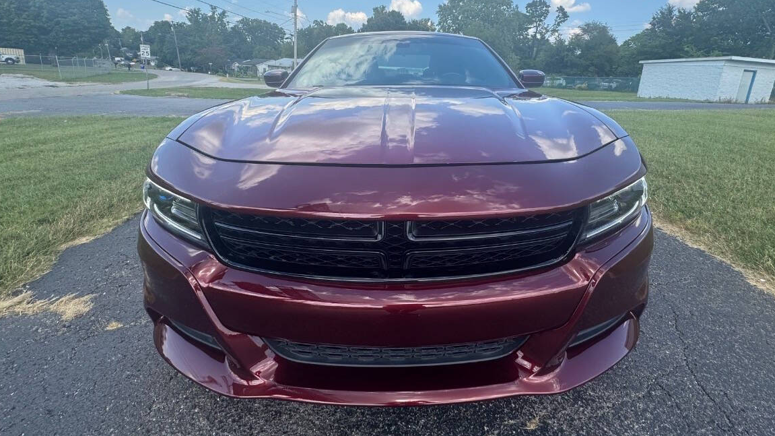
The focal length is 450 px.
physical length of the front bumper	159 cm
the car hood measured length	176 cm
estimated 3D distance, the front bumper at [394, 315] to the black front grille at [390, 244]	21 cm
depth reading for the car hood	177 cm
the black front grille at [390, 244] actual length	119 cm
